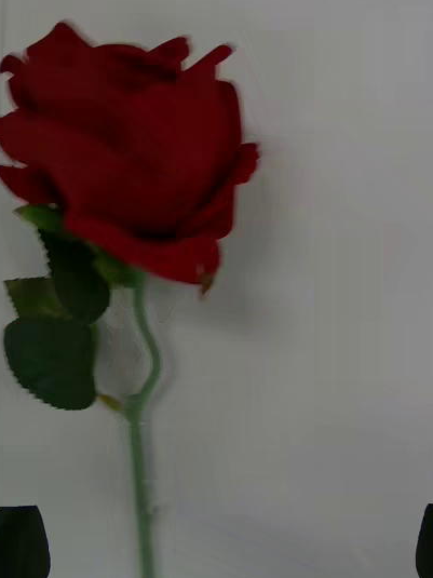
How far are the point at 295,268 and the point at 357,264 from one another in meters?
0.03

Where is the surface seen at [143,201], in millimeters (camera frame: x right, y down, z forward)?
(-23, -27, 132)

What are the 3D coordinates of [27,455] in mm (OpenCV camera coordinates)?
(-95, 84, 211)

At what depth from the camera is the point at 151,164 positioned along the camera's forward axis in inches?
4.92

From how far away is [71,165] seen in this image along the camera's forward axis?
0.12m

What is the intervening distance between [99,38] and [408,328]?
18.3 centimetres

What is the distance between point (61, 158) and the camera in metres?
0.12

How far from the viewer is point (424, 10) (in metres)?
0.17

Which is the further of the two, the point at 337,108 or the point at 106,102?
the point at 337,108

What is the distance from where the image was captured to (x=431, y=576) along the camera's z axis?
0.09 meters

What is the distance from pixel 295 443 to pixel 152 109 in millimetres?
156

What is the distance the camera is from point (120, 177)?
12.5 cm

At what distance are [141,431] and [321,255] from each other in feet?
0.39

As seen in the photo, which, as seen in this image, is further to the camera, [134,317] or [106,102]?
[134,317]

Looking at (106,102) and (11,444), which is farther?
(11,444)

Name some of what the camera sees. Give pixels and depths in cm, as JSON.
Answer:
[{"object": "rose", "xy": [131, 172], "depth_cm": 12.5}]

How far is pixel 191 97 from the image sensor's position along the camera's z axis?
0.12m

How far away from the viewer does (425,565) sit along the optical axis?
0.289 ft
